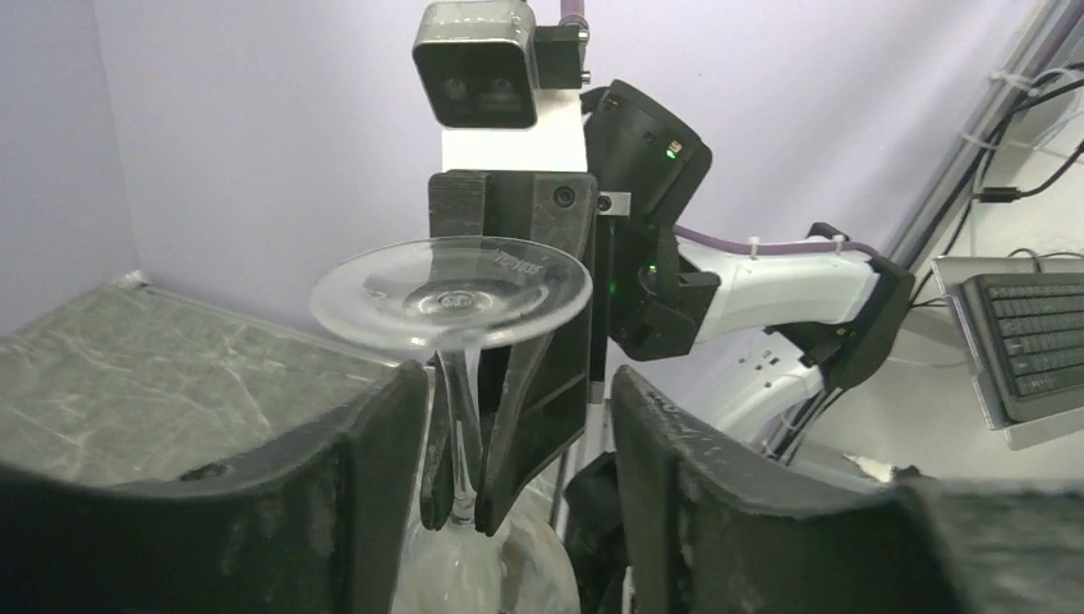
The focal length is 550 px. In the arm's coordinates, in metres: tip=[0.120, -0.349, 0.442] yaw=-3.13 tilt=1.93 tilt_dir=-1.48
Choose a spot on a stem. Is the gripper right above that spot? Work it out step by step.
Stem: at (464, 440)
Where the gripper would land: (501, 440)
Gap right in the picture ~ -0.011 m
Gap up in the picture ~ -0.001 m
Picture right, in the arm's axes = (cos(yaw), sin(yaw)) = (cos(-3.13), sin(-3.13)) = (-1.000, -0.012)
Picture up, in the arm's axes = (-sin(yaw), cos(yaw)) = (0.012, -1.000)
Move = gap right * picture right + gap up * picture up = -0.011 * (-1.000, -0.012) + (-0.001) * (0.012, -1.000) = (0.011, 0.001) m
Goal = tip + move = (0.120, -0.349) + (0.011, 0.001) = (0.131, -0.348) m
Distance to move = sqrt(0.011**2 + 0.001**2) = 0.011 m
Lined up (within 0.02 m)? 0.011 < 0.02, so yes
